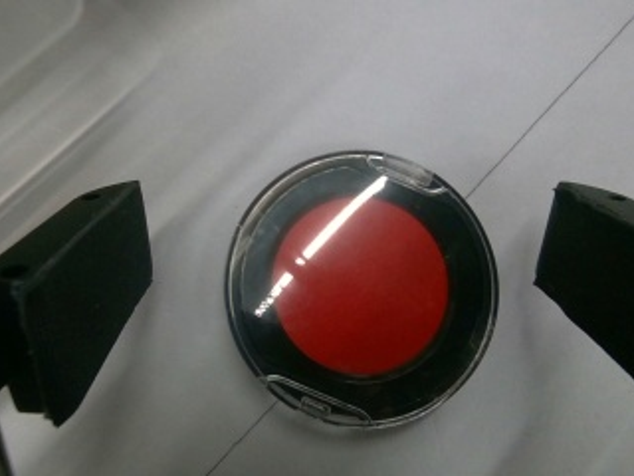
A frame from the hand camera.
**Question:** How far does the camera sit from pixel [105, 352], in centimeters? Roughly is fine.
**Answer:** 7 centimeters or so.

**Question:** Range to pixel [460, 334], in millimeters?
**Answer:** 98 millimeters, roughly.

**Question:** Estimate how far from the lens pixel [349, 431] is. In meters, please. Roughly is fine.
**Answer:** Approximately 0.10 meters.

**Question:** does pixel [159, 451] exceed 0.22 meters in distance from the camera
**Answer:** No.

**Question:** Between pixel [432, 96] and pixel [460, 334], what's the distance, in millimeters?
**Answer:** About 63 millimeters.

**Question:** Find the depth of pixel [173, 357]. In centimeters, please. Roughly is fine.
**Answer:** About 10 centimeters.

